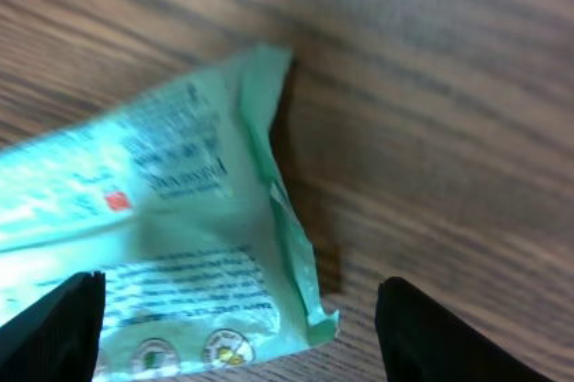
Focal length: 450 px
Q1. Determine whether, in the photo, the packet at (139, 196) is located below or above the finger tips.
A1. In the photo, the packet at (139, 196) is above the finger tips.

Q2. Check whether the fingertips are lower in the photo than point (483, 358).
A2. No.

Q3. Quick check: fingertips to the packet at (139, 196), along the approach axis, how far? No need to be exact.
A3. About 0.02 m, forward only.

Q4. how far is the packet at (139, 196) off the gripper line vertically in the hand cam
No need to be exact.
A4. The packet at (139, 196) is 0.01 m up.

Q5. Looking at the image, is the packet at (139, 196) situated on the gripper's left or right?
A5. That's left.

